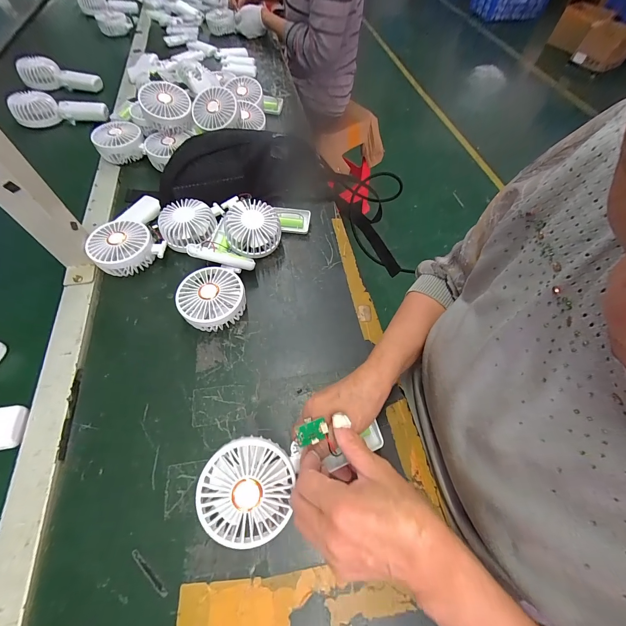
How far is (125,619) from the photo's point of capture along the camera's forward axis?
259 millimetres

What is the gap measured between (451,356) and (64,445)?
43.0cm

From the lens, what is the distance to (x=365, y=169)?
1.287 metres

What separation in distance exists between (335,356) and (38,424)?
355 millimetres

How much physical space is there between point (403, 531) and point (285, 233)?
42.3 cm

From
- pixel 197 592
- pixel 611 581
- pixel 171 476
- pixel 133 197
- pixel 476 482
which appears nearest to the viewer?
pixel 611 581

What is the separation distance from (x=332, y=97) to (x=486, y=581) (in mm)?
1216

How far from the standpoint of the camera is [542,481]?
0.203 meters

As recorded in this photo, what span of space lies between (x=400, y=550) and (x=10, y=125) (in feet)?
3.323

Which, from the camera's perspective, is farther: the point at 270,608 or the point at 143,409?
the point at 143,409

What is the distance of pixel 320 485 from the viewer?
0.735 feet

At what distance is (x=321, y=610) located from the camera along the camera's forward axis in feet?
0.870

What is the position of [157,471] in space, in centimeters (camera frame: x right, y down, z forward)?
(-17.0, 17.4, 31.8)

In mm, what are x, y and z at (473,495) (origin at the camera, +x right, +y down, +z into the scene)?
(136, 155, 246)

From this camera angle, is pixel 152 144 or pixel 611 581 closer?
pixel 611 581

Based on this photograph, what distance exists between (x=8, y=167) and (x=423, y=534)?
52.4 centimetres

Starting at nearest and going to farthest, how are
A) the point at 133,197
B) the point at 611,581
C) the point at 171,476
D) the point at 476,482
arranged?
1. the point at 611,581
2. the point at 476,482
3. the point at 171,476
4. the point at 133,197

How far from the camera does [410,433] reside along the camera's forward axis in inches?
13.37

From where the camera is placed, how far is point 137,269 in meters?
0.440

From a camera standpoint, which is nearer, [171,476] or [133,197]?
[171,476]

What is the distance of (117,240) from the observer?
42.9 cm

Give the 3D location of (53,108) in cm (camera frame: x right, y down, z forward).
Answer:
(-56.5, -44.5, 63.3)

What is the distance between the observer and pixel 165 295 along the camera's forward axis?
43.4 centimetres
